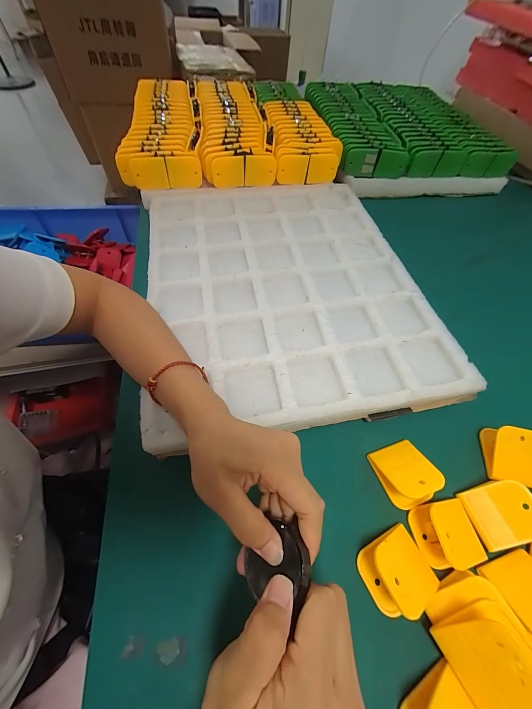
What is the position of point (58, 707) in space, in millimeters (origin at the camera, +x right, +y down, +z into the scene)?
(-203, 344, 270)

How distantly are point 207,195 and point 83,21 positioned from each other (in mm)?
1353

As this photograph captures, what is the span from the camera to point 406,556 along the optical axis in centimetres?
22.7

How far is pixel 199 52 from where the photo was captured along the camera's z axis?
1.299 meters

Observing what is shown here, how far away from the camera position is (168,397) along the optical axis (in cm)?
24.2

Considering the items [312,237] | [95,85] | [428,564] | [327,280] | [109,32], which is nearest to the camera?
[428,564]

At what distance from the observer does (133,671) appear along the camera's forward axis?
7.69 inches

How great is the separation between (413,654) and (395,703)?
3.1 centimetres

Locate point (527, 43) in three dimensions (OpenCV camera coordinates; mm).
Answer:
(592, -704, 628)

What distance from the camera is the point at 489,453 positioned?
294 millimetres

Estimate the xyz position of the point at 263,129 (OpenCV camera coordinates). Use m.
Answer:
(-0.005, -0.439, 0.540)

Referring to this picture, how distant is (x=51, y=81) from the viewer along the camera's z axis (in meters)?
1.357

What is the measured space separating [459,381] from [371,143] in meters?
0.504

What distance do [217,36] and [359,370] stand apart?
224.1 cm

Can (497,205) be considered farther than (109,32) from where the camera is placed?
No

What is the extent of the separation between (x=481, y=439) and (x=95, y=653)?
0.393 m

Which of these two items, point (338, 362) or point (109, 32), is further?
point (109, 32)

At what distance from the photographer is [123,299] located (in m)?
0.285

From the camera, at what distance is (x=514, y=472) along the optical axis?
0.279m

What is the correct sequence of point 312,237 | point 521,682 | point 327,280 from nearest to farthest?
1. point 521,682
2. point 327,280
3. point 312,237

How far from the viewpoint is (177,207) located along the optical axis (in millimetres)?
456

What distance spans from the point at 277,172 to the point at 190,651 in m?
0.624

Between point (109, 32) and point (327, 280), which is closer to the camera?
point (327, 280)
